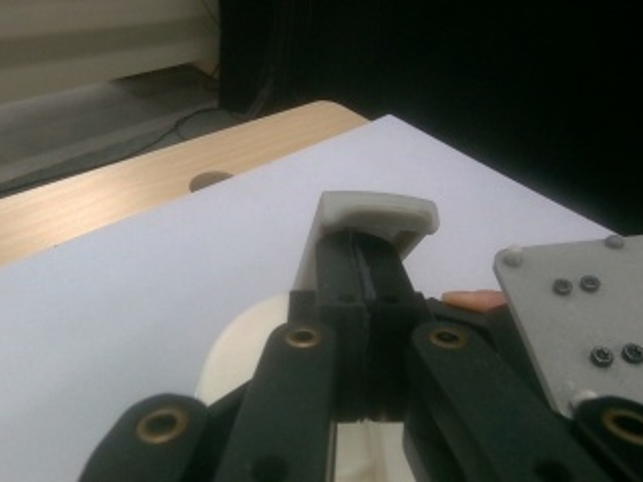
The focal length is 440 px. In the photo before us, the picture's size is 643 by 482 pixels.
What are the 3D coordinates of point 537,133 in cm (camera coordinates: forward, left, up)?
(70.5, -34.4, 17.2)

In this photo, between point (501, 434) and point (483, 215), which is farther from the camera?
point (483, 215)

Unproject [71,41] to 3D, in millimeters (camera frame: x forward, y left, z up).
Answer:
(1262, 743, 594)

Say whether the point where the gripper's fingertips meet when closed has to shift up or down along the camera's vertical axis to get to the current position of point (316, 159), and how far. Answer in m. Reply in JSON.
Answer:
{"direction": "up", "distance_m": 0.089}

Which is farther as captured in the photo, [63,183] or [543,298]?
[63,183]

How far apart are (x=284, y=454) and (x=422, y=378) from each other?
0.027m

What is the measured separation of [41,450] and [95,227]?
0.621ft

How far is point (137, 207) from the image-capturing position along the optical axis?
377 mm

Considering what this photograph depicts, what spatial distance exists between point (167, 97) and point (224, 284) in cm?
182.4

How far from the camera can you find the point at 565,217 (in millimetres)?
431

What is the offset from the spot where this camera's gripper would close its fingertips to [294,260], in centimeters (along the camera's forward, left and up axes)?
(21.7, 2.7, -0.7)

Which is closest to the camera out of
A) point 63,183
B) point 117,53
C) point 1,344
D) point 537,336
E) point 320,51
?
point 537,336

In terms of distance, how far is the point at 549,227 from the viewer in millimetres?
413

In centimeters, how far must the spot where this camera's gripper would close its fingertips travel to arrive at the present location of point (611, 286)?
6.9

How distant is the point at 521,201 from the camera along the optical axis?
0.442m

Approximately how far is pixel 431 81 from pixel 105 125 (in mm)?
1334

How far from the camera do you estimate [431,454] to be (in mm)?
70

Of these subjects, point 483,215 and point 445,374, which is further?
point 483,215

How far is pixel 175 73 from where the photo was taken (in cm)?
206.6

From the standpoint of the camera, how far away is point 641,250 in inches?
4.77

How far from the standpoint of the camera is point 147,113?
1.773m

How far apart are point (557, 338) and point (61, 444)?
0.744 feet

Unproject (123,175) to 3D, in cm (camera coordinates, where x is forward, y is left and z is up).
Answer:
(40.6, 18.8, 6.2)

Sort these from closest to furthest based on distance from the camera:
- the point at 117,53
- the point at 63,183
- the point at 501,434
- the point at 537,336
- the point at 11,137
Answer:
the point at 501,434
the point at 537,336
the point at 63,183
the point at 117,53
the point at 11,137

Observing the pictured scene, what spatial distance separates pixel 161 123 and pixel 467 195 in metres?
1.578

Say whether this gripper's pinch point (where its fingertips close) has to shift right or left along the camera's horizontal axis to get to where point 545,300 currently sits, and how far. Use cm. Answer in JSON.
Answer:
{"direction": "right", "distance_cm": 5.2}

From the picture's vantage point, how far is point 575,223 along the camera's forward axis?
42.6cm
